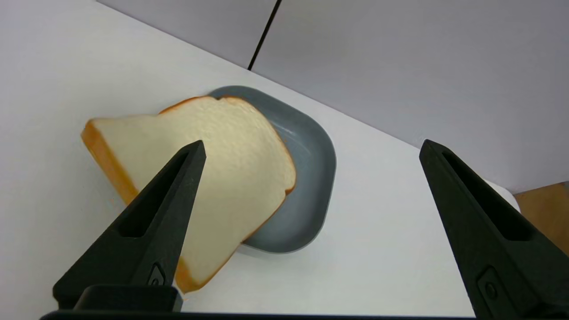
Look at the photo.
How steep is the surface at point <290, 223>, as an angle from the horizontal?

13°.

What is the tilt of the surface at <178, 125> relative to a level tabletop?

2°.

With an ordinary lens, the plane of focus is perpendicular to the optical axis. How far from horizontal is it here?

33°.

